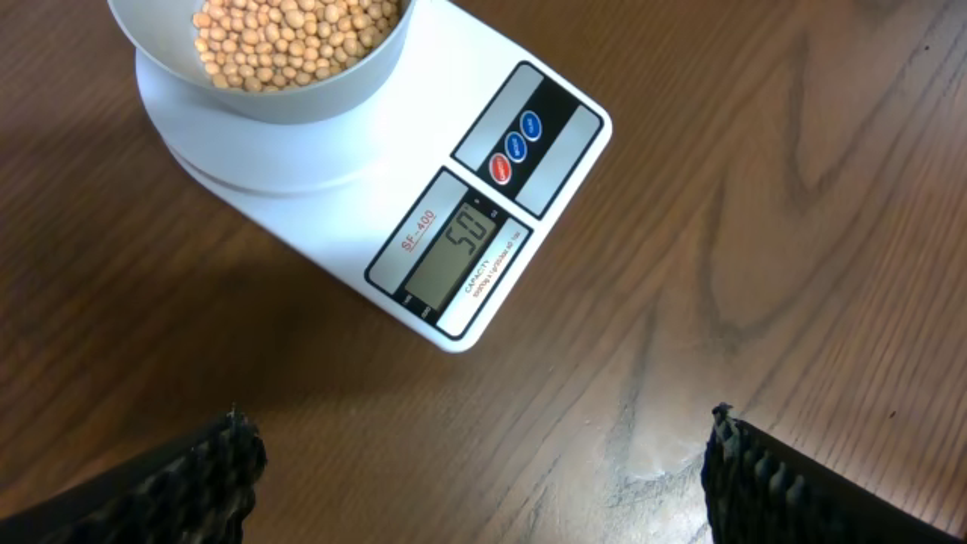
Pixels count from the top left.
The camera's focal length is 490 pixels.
- Please state the horizontal and vertical adjustment that aligns the gripper's axis with the scale near (x=414, y=189).
- Left: 3 cm, up: 0 cm
- How far do you have to raise or lower the gripper, in its own frame, to point straight at the white bowl near (x=159, y=29)?
- Up: 7 cm
- How far must the jaws travel forward to reach the level of the white bowl near (x=159, y=29)?
- 14 cm
- Tell me if the tool tip is pointed at the display near (x=461, y=242) with no more than 1 cm of miss. Reply YES or NO.
- NO
- How far sideways must you move the gripper to be aligned with the white bowl near (x=159, y=29)?
- Left: 13 cm
